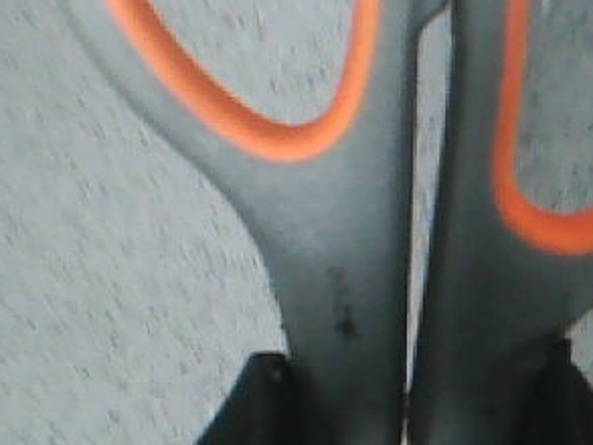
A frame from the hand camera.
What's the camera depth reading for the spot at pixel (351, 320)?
Around 107 mm

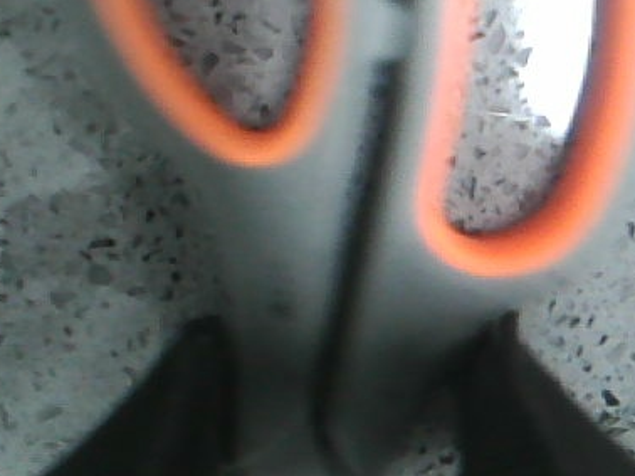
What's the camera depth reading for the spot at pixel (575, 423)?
Around 90 mm

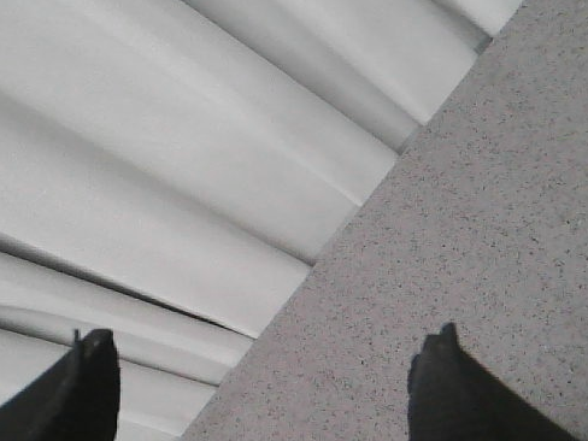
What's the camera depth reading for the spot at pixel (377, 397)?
Around 541 mm

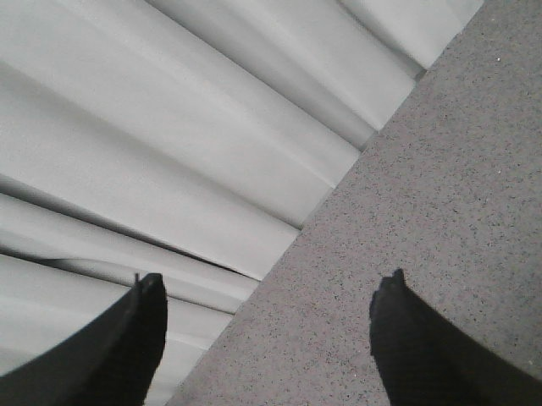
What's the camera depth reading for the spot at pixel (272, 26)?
Around 483 mm

